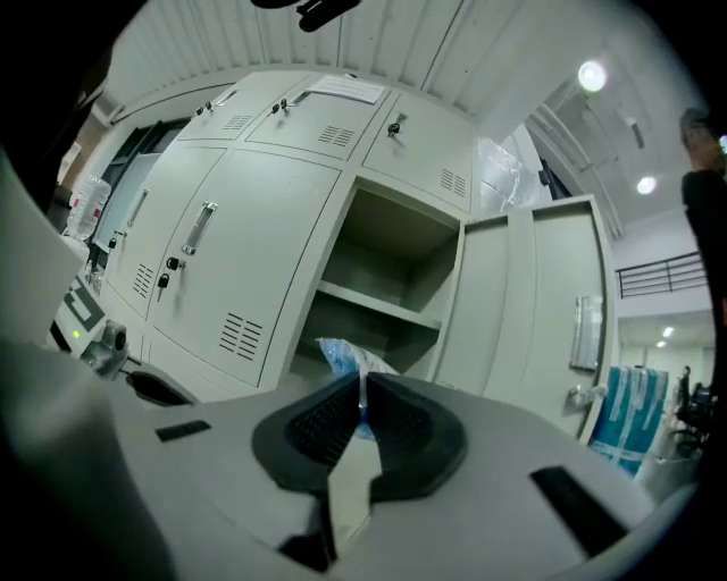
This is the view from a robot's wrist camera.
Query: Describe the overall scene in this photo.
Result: A wide, fisheye view shows a bank of pale metal lockers in an indoor room with bright ceiling lights. A gripper with dark fingertips is in the foreground, near a piece of blue and clear plastic. Other items, including some wrapped in plastic, can be seen around the room.
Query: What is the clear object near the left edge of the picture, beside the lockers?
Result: It looks like a clear plastic bottle or container.
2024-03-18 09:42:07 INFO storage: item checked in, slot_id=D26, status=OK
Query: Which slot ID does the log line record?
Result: Slot D26
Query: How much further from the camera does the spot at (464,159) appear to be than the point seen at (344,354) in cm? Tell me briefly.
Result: My estimate is 22.7cm.
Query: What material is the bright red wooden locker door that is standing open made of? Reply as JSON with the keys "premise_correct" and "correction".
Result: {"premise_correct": false, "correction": "The open locker door is not red or wooden; it is pale grey-green and looks like metal."}
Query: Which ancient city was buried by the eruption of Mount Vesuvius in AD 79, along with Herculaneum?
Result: Pompeii
